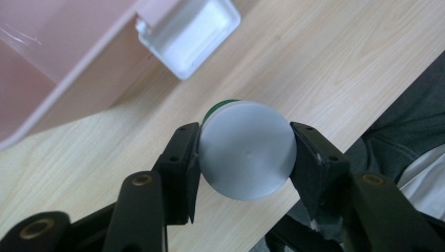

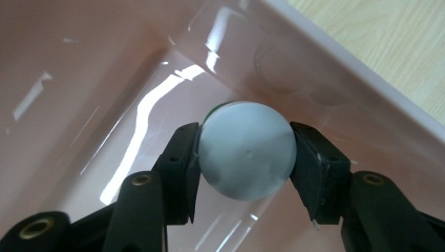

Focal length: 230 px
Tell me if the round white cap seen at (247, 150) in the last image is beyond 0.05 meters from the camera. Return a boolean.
True
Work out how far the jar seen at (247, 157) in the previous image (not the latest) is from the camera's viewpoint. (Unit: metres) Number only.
0.090
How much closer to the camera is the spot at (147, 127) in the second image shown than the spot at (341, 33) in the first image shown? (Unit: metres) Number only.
0.066
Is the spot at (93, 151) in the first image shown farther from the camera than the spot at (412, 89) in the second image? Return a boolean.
True
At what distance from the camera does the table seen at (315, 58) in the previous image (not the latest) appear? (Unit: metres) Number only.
0.240
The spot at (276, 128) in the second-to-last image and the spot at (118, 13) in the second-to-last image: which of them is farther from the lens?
spot at (118, 13) in the second-to-last image
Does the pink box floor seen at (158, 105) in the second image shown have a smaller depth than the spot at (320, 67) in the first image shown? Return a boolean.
True
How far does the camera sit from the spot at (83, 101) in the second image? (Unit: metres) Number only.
0.164
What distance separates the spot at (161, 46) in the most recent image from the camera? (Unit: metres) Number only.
0.171
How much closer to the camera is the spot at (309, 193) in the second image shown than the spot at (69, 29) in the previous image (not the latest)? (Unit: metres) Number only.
0.117
